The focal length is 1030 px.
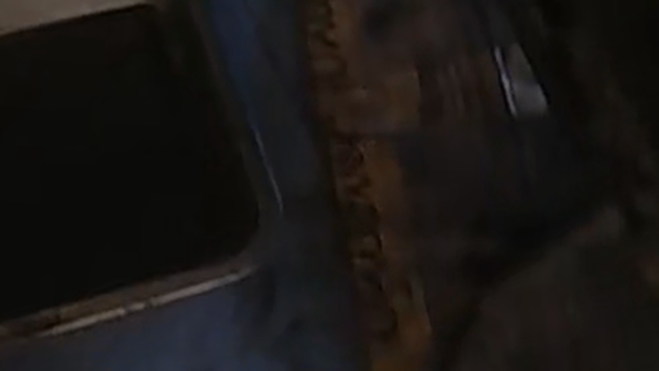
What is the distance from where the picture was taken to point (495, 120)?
0.66 meters

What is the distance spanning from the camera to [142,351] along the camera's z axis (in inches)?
22.81

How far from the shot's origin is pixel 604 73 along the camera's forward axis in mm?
419

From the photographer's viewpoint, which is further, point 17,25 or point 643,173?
point 17,25

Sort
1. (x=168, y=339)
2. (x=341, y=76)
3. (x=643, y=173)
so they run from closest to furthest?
(x=643, y=173), (x=168, y=339), (x=341, y=76)

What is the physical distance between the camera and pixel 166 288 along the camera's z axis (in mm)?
547

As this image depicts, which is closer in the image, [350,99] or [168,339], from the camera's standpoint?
[168,339]

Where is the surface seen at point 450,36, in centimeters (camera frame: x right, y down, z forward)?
(7.4, -9.2, 62.4)

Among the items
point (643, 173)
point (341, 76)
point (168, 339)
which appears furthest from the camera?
point (341, 76)

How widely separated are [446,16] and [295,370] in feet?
0.75

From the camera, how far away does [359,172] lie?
62.4 cm

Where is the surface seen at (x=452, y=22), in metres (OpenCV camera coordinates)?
(0.075, -0.100, 0.623)

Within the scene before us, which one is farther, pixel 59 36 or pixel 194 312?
pixel 59 36

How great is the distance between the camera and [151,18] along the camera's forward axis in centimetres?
67.2

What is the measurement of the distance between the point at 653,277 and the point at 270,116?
0.32 metres

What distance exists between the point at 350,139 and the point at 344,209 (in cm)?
4.6

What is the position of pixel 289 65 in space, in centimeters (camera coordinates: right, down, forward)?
(-2.6, -7.8, 66.8)

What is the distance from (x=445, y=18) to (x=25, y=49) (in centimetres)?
27.1

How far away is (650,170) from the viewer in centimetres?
41.6

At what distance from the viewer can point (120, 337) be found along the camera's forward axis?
1.905ft

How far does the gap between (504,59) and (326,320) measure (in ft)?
0.68

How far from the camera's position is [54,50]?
66.8 cm

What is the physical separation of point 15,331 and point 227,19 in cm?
24.7
